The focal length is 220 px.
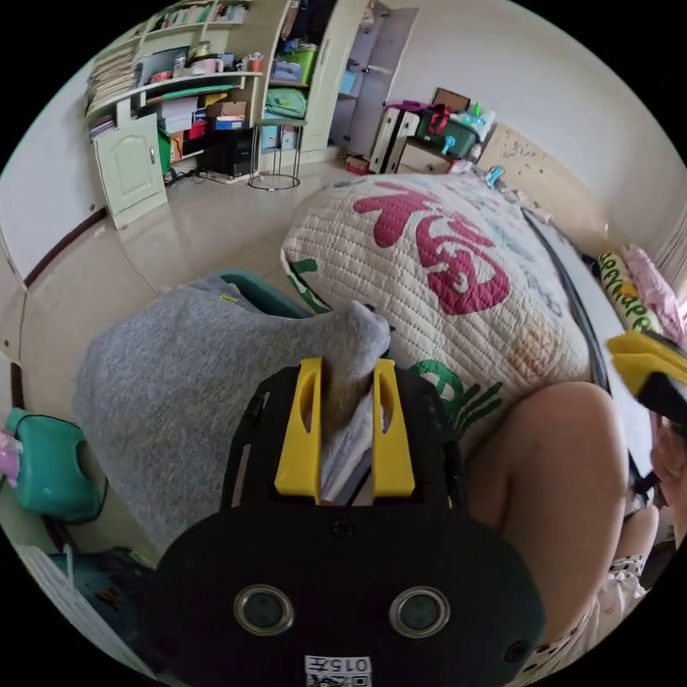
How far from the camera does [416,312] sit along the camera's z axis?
181 millimetres

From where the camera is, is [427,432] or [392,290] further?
[392,290]

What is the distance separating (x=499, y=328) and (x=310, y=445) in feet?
0.612

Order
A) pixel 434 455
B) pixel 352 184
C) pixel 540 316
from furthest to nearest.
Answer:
pixel 352 184 > pixel 540 316 > pixel 434 455

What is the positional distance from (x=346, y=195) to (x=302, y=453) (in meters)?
0.219

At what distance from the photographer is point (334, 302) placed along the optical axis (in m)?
0.208

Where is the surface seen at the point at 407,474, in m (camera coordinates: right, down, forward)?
(0.021, 0.042, 0.061)

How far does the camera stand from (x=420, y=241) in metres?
0.171

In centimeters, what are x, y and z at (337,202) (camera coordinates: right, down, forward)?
(-0.6, -13.6, 18.7)

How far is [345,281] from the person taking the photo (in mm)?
193

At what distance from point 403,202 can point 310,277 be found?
4.58 inches

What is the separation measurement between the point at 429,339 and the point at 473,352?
43mm

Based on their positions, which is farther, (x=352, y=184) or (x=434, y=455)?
(x=352, y=184)

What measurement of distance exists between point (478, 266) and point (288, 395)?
0.621 feet

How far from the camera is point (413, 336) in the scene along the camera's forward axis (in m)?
0.186

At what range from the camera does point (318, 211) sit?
0.192m

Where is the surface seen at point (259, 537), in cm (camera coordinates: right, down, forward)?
(-2.2, 4.9, 3.9)

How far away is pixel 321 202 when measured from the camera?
19.3 cm

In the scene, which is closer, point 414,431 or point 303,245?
point 414,431

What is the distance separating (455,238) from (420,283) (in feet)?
0.194

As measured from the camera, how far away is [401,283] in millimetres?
178

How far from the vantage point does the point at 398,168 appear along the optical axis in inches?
57.98

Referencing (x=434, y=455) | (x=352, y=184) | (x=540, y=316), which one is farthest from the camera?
(x=352, y=184)
